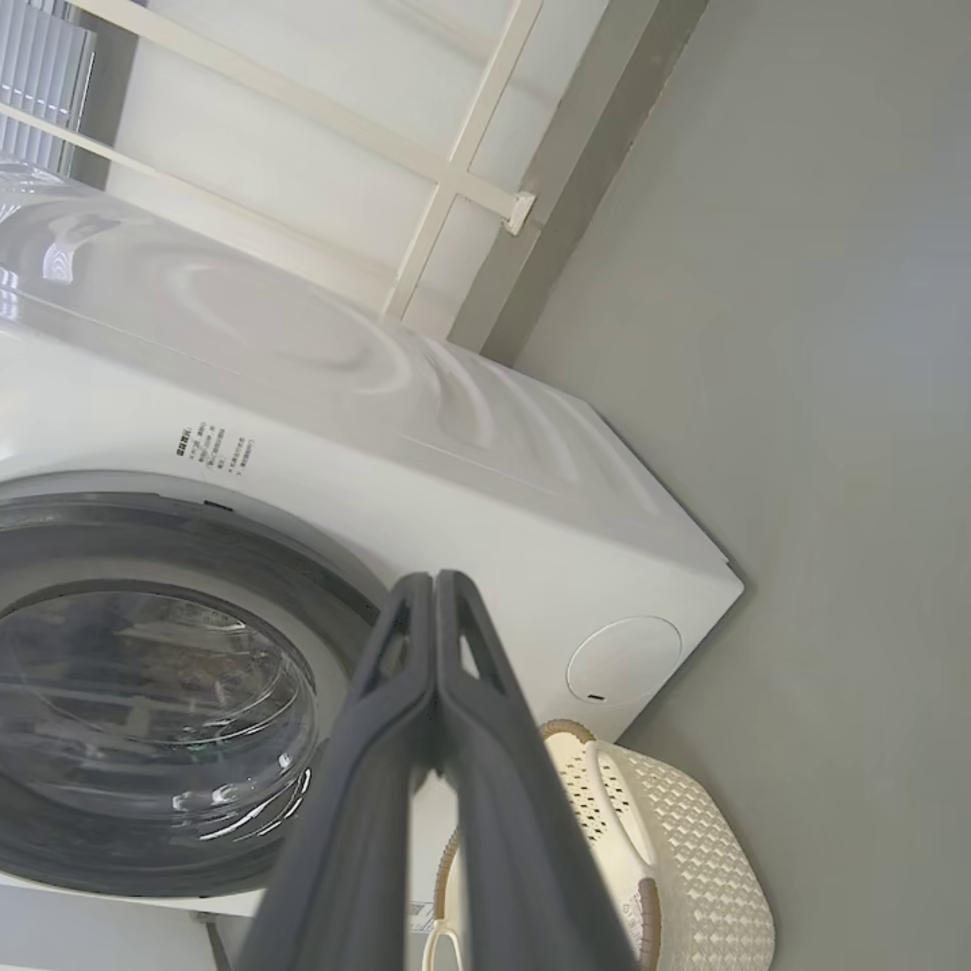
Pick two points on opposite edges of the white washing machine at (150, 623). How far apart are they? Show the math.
Physical size ≈ 60.7 cm
Opposite edges: (115, 894), (202, 239)
Size in the image = √((202 − 115)² + (894 − 239)²) = 661 px
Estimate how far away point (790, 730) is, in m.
0.488
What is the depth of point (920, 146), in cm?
53.3
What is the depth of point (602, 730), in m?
0.600
